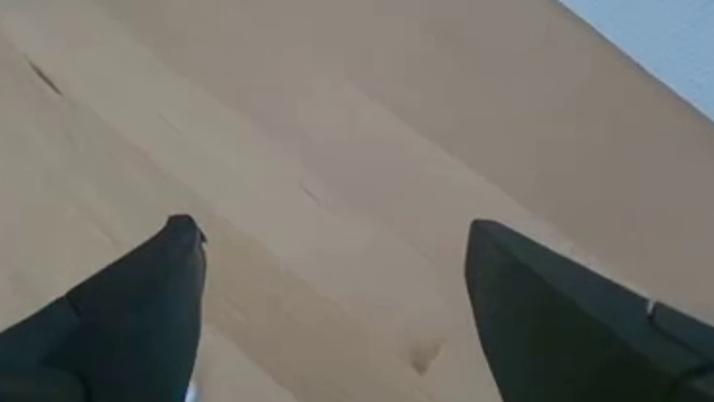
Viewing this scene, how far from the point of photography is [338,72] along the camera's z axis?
32.4 cm

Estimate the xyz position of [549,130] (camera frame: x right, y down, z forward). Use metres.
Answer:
(0.094, -0.036, 0.319)

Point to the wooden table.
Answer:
[147,89]

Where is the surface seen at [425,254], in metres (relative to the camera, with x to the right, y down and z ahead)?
(0.033, 0.026, 0.317)

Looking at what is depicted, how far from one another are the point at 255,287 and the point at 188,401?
6.6 centimetres

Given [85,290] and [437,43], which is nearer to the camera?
[85,290]

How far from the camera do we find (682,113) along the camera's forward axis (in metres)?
0.319

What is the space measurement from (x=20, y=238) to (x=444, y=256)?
227 millimetres

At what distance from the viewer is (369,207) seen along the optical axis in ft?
1.047

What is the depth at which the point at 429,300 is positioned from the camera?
1.036 feet

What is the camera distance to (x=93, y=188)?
0.323 metres

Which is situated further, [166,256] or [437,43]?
[437,43]

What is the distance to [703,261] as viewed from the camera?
1.030ft

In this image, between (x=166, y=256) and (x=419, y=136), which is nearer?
(x=166, y=256)

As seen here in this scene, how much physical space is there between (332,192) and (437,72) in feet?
0.269

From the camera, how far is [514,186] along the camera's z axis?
1.044ft

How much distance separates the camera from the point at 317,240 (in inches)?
12.54

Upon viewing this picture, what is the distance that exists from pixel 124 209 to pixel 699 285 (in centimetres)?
28.5
